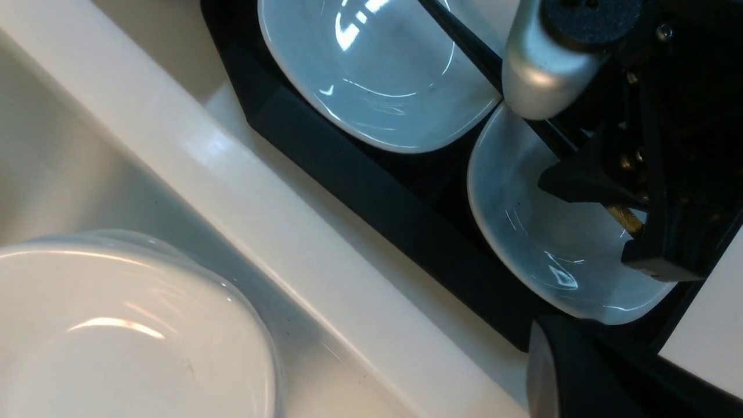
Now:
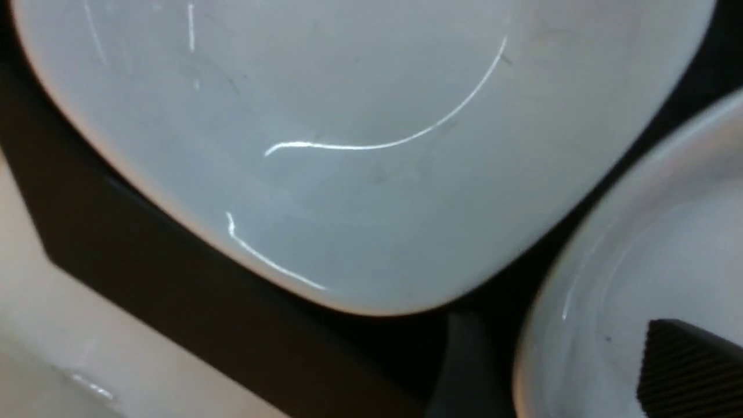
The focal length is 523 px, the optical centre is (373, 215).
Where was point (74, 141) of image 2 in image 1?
[270, 70]
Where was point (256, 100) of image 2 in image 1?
[341, 71]
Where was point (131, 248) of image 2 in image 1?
[290, 118]
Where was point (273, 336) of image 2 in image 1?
[352, 166]
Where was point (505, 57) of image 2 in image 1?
[452, 60]
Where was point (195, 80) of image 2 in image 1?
[317, 58]
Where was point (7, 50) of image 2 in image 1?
[242, 37]
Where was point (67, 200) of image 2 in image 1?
[263, 95]
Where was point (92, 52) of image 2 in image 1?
[283, 35]
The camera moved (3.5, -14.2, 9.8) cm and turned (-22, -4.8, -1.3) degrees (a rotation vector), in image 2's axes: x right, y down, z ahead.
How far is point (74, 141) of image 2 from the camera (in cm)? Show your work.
Same point in image 1: (270, 70)
Lens distortion: small
Corrected for the turn = (270, 70) rotated by (22, 4.8, 1.3) degrees = (305, -184)
Parallax in y = -184 - 141 = -325 px
Pixels from centre = -184 - 215 = -399 px
Depth = (focal length × move down - pixels from centre × move ahead) / parallax = (523 × (-14.2) - (-399) × 9.8) / (-325) = (-7426.6 - (-3910.2)) / (-325) = -3516.4 / (-325) = 10.8 cm
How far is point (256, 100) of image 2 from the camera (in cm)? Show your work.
Same point in image 1: (341, 71)
Lens distortion: small
Corrected for the turn = (341, 71) rotated by (22, 4.8, 1.3) degrees = (390, -185)
Parallax in y = -185 - 100 = -285 px
Pixels from centre = -185 - 215 = -400 px
Depth = (focal length × move down - pixels from centre × move ahead) / parallax = (523 × (-14.2) - (-400) × 9.8) / (-285) = (-7426.6 - (-3920)) / (-285) = -3506.6 / (-285) = 12.3 cm
